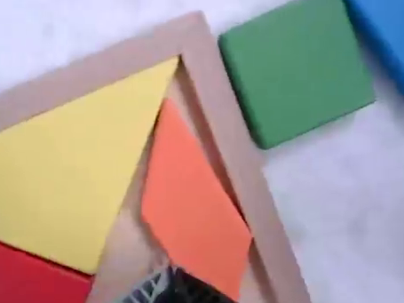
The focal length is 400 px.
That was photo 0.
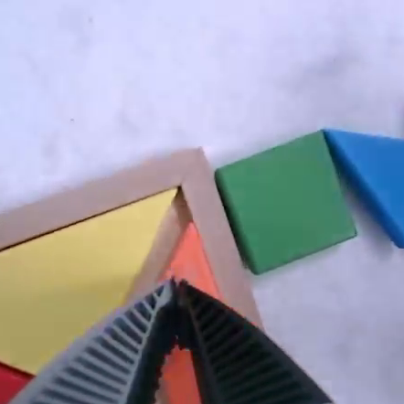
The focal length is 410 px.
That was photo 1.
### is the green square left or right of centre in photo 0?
right

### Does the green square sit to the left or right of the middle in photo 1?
right

